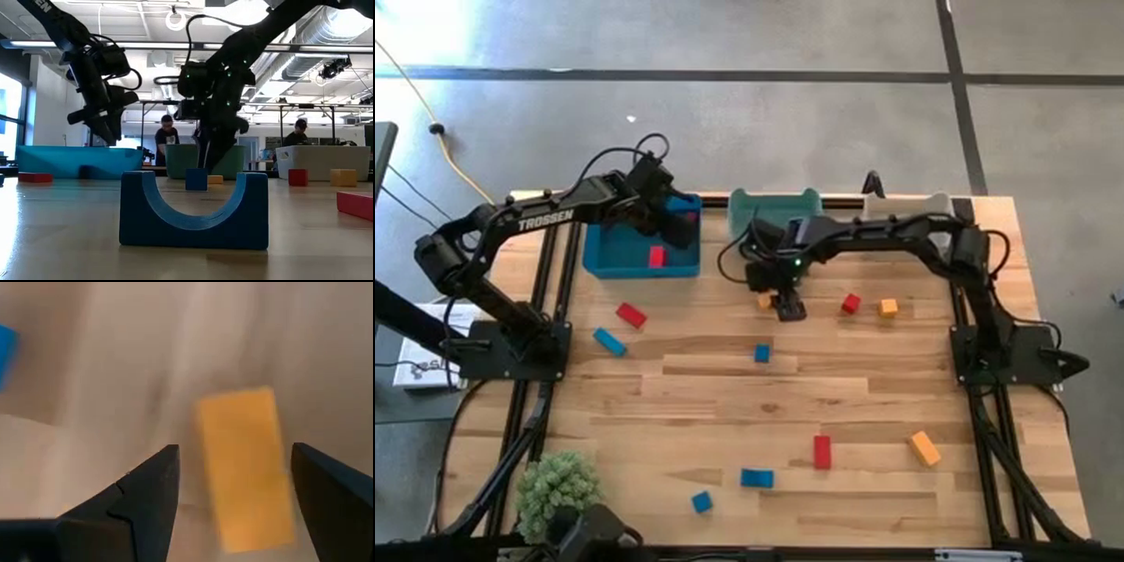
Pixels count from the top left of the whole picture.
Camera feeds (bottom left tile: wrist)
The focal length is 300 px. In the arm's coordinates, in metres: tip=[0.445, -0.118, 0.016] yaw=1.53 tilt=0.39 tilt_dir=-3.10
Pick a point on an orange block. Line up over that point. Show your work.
Orange block: pixel (246, 470)
Going straight down, the gripper lands at: (236, 453)
Gap right in the image ≈ 0.004 m
Gap up in the image ≈ -0.007 m
Image right, in the arm's axes = (cos(yaw), sin(yaw)) = (cos(1.53), sin(1.53)) = (0.041, 0.999)
Image up, in the arm's axes = (-sin(yaw), cos(yaw)) = (-0.999, 0.041)
Move = gap right * image right + gap up * image up = 0.004 * (0.041, 0.999) + (-0.007) * (-0.999, 0.041) = (0.007, 0.004) m
New position = tip + move = (0.445, -0.118) + (0.007, 0.004) = (0.452, -0.114) m
Length of the move = sqrt(0.007^2 + 0.004^2) = 0.008 m
Lined up to begin with (within 0.02 m)? 0.008 < 0.02, so yes
